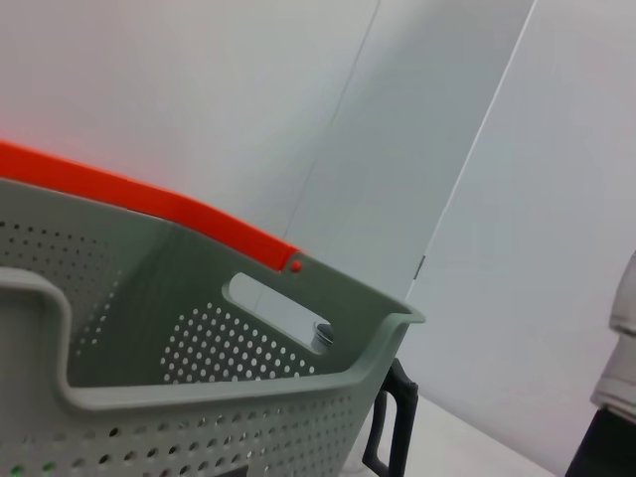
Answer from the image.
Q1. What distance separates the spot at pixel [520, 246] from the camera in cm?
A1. 91.0 cm

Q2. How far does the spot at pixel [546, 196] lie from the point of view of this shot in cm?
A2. 89.7 cm

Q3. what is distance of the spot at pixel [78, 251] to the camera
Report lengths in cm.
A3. 45.7 cm

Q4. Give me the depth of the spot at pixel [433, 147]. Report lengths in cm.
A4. 86.5 cm

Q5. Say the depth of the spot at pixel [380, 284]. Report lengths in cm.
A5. 90.6 cm

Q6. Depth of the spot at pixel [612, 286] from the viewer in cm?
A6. 83.4 cm

